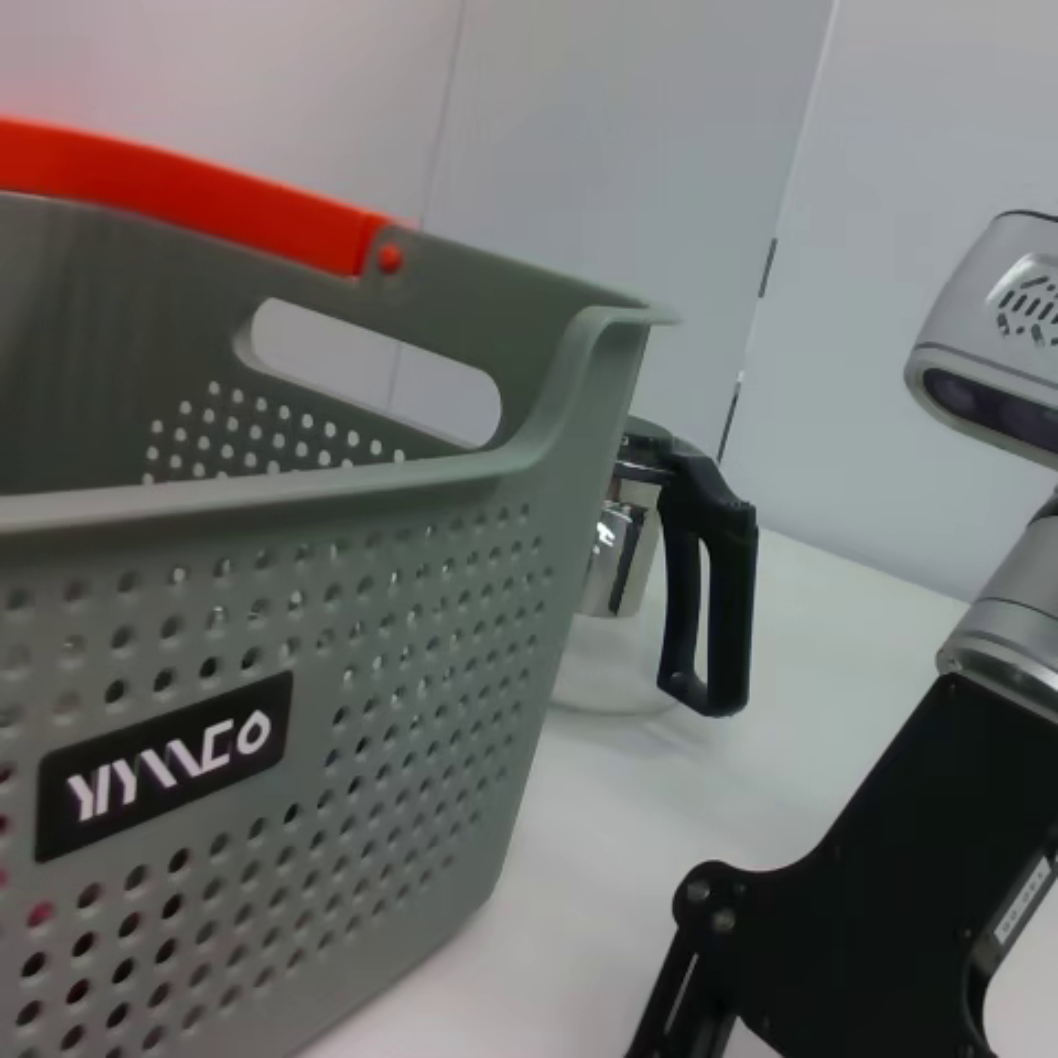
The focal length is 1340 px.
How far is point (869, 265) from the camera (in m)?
0.943
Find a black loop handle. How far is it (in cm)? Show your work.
Pixel: (697, 505)
Edges: (707, 457), (707, 715)
Size in pixels = 715 − 457 = 258 px
True size ≈ 11.0 cm
Depth = focal length × true size / size in pixels = 1340 × 11.0 / 258 = 57.1 cm
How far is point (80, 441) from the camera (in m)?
0.487
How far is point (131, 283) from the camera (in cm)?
47.5
